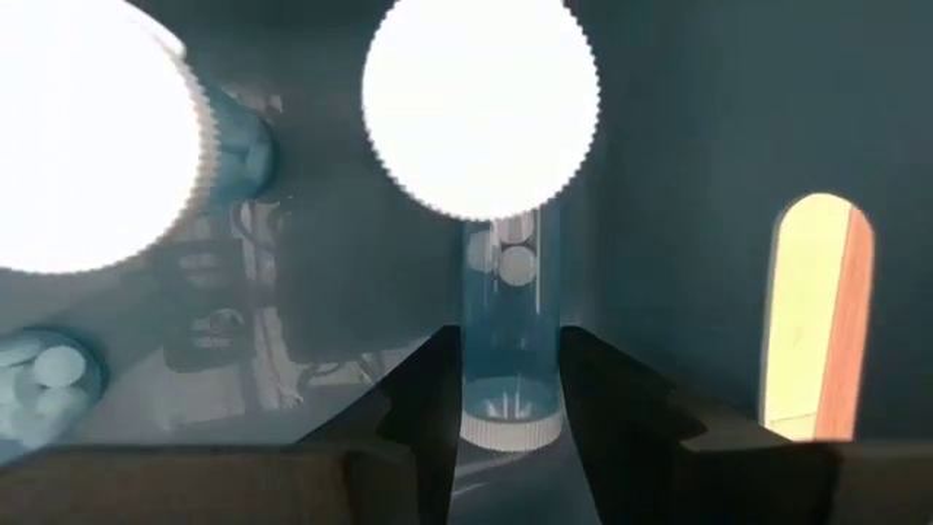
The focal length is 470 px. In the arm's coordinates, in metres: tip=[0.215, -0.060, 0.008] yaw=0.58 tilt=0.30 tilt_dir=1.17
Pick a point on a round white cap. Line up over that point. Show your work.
Round white cap: pixel (481, 79)
Spot straight below the gripper: (513, 349)
Error right in the image ≈ -0.022 m
Error up in the image ≈ 0.049 m
Image right, in the arm's axes = (cos(yaw), sin(yaw)) = (cos(0.58), sin(0.58)) = (0.836, 0.548)
Image up, in the arm's axes = (-sin(yaw), cos(yaw)) = (-0.548, 0.836)
Move = error right × image right + error up × image up = -0.022 × (0.836, 0.548) + 0.049 × (-0.548, 0.836) = (-0.045, 0.029) m
New position = tip + move = (0.215, -0.060) + (-0.045, 0.029) = (0.170, -0.031) m
Length of the move = √((-0.045)² + 0.029²) = 0.054 m
Lined up already (within 0.02 m)? 0.054 ≥ 0.02, so no
